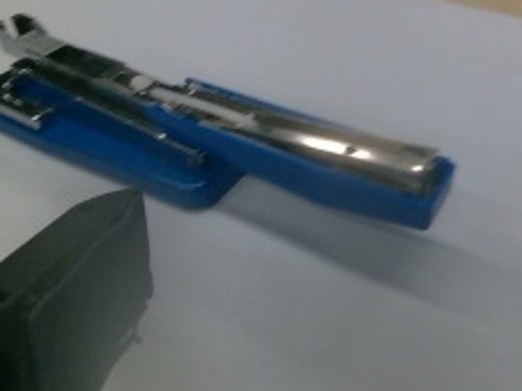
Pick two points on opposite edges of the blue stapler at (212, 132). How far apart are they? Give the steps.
True span ≈ 4.7 cm
Endpoints: (188, 208), (226, 90)
Span in the image = √((226 - 188)² + (208 - 90)²) = 124 px
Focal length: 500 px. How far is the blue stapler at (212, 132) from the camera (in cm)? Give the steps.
Depth = focal length × true span / span in the image = 500 × 4.7 / 124 = 19.0 cm
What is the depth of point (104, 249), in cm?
7.3
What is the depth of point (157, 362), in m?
0.146
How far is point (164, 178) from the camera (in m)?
0.190
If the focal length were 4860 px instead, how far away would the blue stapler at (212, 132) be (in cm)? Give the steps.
Depth = focal length × true span / span in the image = 4860 × 4.7 / 124 = 184.2 cm
